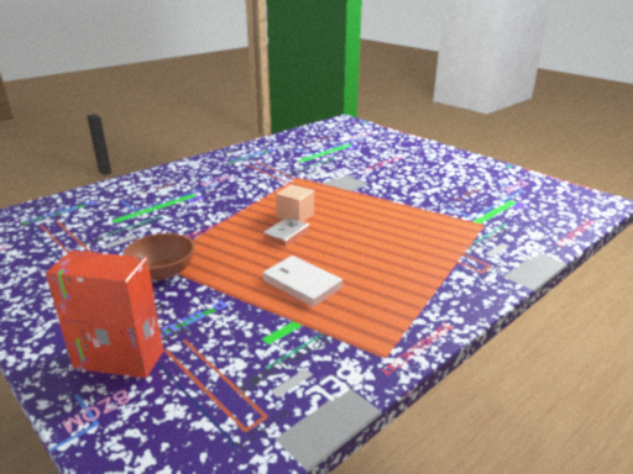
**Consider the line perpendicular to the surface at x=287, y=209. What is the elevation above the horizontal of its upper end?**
Approx. 0 deg

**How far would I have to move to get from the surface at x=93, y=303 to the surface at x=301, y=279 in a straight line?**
Approx. 26 cm

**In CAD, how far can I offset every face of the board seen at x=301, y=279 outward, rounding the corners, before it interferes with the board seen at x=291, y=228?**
Approx. 5 cm

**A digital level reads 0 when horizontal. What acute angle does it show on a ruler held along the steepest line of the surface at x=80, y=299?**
Approx. 90 deg

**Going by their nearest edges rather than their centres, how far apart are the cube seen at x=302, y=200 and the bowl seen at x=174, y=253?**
Approx. 17 cm

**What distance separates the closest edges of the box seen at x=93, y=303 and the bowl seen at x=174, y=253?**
Approx. 10 cm

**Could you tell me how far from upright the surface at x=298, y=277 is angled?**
Approx. 90 deg

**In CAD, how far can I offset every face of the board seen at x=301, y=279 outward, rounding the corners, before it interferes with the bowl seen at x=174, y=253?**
Approx. 10 cm

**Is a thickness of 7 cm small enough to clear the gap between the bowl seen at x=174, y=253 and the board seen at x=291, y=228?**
Yes

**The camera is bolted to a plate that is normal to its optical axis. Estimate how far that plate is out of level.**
Approx. 61 deg

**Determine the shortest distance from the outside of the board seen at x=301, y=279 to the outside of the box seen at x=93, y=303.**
Approx. 17 cm

